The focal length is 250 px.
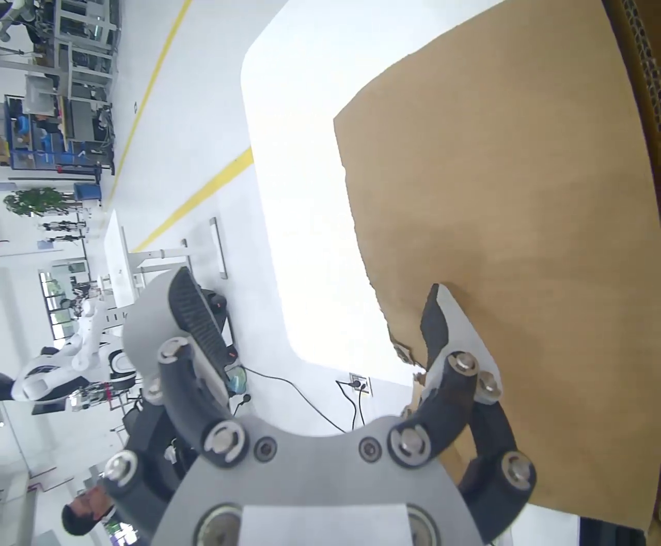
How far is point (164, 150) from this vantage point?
7.635ft

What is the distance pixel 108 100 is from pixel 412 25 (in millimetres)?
5408

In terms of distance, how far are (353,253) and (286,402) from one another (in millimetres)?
1563

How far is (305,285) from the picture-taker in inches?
17.27

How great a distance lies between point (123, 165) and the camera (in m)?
3.412

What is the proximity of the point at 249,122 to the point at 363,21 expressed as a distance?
262 millimetres

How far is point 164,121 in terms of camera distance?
2.225m

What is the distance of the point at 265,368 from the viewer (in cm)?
174.6

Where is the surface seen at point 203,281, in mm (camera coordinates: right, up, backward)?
(-1065, -55, -2205)

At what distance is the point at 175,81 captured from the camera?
6.459ft

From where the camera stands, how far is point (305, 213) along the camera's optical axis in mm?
407

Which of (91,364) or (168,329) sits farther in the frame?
(91,364)

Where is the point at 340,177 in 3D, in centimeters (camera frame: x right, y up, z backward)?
(2.7, 13.8, -34.9)

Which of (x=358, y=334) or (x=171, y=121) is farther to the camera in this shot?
(x=171, y=121)

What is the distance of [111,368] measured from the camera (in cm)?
152.7

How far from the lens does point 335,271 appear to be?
0.387 metres

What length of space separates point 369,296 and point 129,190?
4.323 metres

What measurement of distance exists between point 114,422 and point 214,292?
17.461 feet

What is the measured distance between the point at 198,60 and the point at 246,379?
95.98 inches

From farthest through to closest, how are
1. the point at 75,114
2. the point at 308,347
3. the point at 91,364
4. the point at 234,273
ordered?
the point at 75,114 → the point at 234,273 → the point at 91,364 → the point at 308,347

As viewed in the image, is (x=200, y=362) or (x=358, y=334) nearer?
(x=200, y=362)

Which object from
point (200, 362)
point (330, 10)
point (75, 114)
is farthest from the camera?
point (75, 114)

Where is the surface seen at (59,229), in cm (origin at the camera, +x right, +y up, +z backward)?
(-556.7, 97.4, -485.7)
